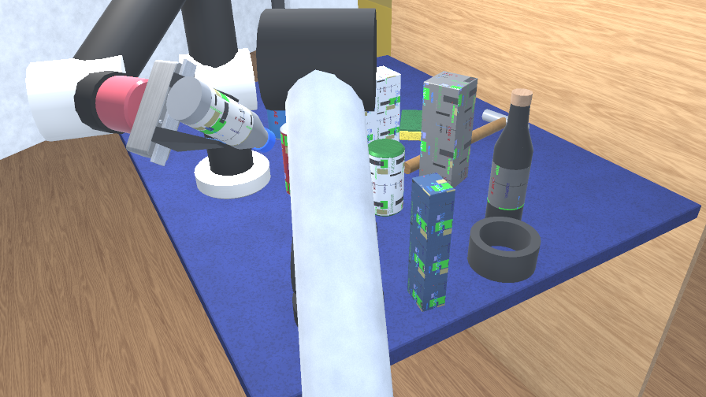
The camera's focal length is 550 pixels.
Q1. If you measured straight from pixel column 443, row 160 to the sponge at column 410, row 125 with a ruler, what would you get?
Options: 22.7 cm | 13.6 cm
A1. 22.7 cm

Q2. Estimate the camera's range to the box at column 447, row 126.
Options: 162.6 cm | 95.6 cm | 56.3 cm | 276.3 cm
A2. 95.6 cm

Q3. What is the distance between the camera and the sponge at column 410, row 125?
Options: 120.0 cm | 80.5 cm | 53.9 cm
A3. 120.0 cm

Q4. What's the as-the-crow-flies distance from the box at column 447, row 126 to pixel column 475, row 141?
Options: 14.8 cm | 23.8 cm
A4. 23.8 cm

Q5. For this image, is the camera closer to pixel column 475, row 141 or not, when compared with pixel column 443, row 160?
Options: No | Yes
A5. No

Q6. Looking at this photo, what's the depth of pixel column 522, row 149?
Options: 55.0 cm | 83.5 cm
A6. 83.5 cm

